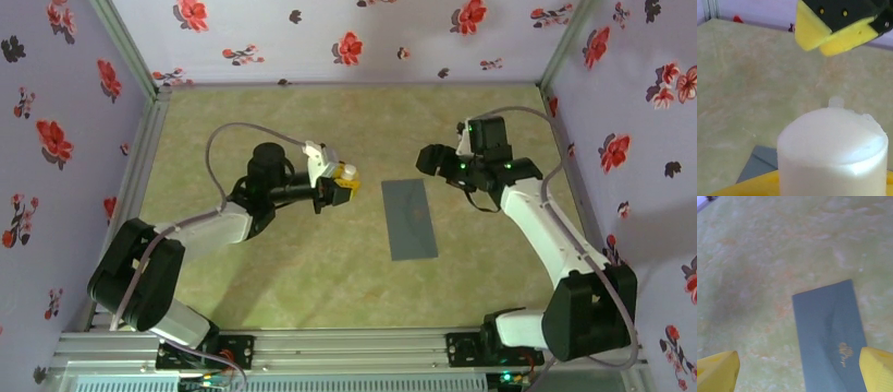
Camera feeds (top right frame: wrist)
[request] Where along the depth axis is the point at (761,152), counting from the camera?
[reply] 37.2 cm
[request] How far is the point at (829,121) to the white stick at pixel (833,155)?
[reply] 1.0 cm
[request] Estimate the real-world distance between the point at (778,46) and the point at (815,94).
[reply] 20.5 cm
[request] Find the depth of the white stick at pixel (833,155).
[reply] 5.1 cm
[request] Compute the depth of the point at (749,69) in camera coordinates.
[reply] 54.1 cm
